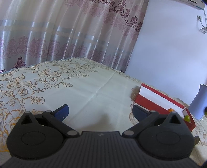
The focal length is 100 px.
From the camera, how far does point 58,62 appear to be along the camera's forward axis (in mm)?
430

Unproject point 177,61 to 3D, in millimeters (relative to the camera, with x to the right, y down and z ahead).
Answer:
(945, -258, 902)

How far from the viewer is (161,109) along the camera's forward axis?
285mm

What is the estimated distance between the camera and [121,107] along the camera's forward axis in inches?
10.94

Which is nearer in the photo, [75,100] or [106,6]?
[75,100]

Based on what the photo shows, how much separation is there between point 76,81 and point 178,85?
1208mm

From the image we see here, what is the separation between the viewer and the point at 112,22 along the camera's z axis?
32.97 inches

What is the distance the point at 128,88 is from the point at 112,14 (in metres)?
0.810

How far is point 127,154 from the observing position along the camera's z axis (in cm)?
4.1

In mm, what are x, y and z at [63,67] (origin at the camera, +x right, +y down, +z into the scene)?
(-167, -66, 398)

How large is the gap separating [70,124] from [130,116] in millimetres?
168

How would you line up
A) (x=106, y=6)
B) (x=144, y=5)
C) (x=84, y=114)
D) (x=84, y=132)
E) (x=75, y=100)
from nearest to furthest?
(x=84, y=132)
(x=84, y=114)
(x=75, y=100)
(x=106, y=6)
(x=144, y=5)

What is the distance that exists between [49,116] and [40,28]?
0.641 meters

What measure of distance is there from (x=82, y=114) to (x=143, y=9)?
1.569 metres

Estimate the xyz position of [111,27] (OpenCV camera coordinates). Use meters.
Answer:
(0.105, -0.555, 0.859)

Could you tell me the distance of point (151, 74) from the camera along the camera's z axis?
1.152m

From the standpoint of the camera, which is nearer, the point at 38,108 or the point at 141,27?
the point at 38,108

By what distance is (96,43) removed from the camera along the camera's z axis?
909mm

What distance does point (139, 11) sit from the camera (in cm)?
100.4

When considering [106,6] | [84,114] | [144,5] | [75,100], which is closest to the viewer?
[84,114]

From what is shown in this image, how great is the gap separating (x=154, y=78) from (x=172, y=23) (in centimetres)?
83.3

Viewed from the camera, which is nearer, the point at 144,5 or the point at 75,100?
the point at 75,100

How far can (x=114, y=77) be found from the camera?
517 millimetres
